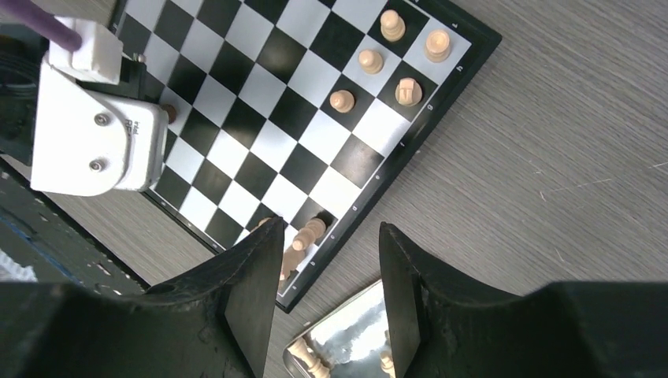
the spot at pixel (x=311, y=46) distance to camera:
10.0 in
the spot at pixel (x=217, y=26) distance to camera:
10.7 in
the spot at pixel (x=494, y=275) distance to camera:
10.7 in
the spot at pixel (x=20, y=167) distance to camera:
15.5 in
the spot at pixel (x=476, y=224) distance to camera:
10.5 in
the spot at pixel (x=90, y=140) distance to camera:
5.6 in
